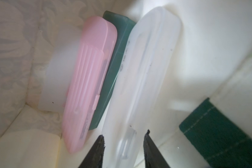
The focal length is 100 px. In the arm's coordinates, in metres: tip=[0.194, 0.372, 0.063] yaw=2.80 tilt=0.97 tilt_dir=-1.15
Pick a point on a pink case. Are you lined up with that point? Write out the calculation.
Pink case: pixel (89, 80)
Going straight down, the gripper lands at: (150, 130)
Gap right in the picture ~ -0.081 m
Gap up in the picture ~ 0.064 m
Picture right, in the arm's axes = (cos(yaw), sin(yaw)) = (cos(2.80), sin(2.80)) = (-0.942, 0.335)
Picture up, in the arm's axes = (-sin(yaw), cos(yaw)) = (-0.335, -0.942)
Move = gap right * picture right + gap up * picture up = -0.081 * (-0.942, 0.335) + 0.064 * (-0.335, -0.942) = (0.055, -0.087) m
Goal = tip + move = (0.194, 0.372) + (0.055, -0.087) = (0.249, 0.285) m
Distance to move = sqrt(0.055**2 + (-0.087)**2) = 0.103 m
Lined up (within 0.02 m)? 0.103 >= 0.02, so no
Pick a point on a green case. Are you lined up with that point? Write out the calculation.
Green case: pixel (118, 58)
Going straight down, the gripper lands at: (150, 130)
Gap right in the picture ~ -0.040 m
Gap up in the picture ~ 0.095 m
Picture right, in the arm's axes = (cos(yaw), sin(yaw)) = (cos(2.80), sin(2.80)) = (-0.942, 0.335)
Picture up, in the arm's axes = (-sin(yaw), cos(yaw)) = (-0.335, -0.942)
Move = gap right * picture right + gap up * picture up = -0.040 * (-0.942, 0.335) + 0.095 * (-0.335, -0.942) = (0.006, -0.103) m
Goal = tip + move = (0.194, 0.372) + (0.006, -0.103) = (0.200, 0.269) m
Distance to move = sqrt(0.006**2 + (-0.103)**2) = 0.103 m
Lined up (within 0.02 m)? 0.103 >= 0.02, so no
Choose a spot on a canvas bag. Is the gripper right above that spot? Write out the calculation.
Canvas bag: pixel (200, 39)
Going straight down, the gripper lands at: (150, 130)
Gap right in the picture ~ 0.060 m
Gap up in the picture ~ 0.087 m
Picture right, in the arm's axes = (cos(yaw), sin(yaw)) = (cos(2.80), sin(2.80)) = (-0.942, 0.335)
Picture up, in the arm's axes = (-sin(yaw), cos(yaw)) = (-0.335, -0.942)
Move = gap right * picture right + gap up * picture up = 0.060 * (-0.942, 0.335) + 0.087 * (-0.335, -0.942) = (-0.086, -0.062) m
Goal = tip + move = (0.194, 0.372) + (-0.086, -0.062) = (0.108, 0.310) m
Distance to move = sqrt((-0.086)**2 + (-0.062)**2) = 0.106 m
Lined up (within 0.02 m)? 0.106 >= 0.02, so no
